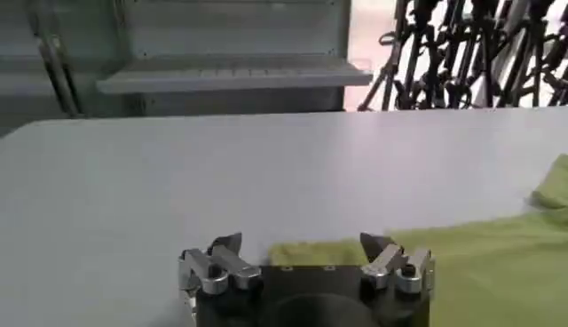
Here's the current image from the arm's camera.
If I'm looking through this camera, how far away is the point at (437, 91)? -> Along the camera's viewing axis, the point at (437, 91) is 125.2 cm out.
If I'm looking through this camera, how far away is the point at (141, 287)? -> Along the camera's viewing axis, the point at (141, 287) is 20.2 cm out.
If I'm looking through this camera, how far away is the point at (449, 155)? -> Along the camera's viewing axis, the point at (449, 155) is 37.8 cm out.
